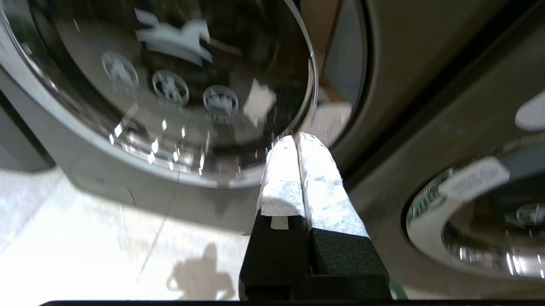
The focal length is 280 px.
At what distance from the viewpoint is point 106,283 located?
0.758 m

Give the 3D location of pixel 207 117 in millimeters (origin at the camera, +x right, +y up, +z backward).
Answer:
(-106, 60, -447)

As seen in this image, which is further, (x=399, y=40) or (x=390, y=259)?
(x=390, y=259)

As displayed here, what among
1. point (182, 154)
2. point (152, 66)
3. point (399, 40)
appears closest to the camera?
point (399, 40)

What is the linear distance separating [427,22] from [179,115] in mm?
368

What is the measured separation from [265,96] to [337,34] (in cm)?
13.1

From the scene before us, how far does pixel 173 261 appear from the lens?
0.834 metres

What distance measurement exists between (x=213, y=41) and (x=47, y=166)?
31.54 inches

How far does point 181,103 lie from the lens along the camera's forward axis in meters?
0.434

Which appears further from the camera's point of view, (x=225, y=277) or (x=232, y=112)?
(x=225, y=277)

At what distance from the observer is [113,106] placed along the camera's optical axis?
1.555ft

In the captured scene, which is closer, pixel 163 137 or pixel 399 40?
pixel 399 40

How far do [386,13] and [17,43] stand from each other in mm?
492

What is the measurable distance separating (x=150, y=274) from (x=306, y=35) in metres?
0.797

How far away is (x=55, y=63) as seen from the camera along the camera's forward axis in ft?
1.377

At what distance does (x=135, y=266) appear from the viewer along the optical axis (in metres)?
0.801

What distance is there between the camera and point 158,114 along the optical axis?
0.467 m

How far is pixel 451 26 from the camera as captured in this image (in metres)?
0.261

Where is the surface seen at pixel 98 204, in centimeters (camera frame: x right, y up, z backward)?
(-55.2, -16.0, -87.1)

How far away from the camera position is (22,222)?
0.792 metres

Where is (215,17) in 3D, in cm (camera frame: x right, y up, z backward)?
(-6.4, 15.3, -30.6)

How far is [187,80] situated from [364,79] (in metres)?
0.239

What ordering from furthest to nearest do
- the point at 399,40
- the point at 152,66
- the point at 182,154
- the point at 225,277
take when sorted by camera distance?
the point at 225,277
the point at 182,154
the point at 152,66
the point at 399,40
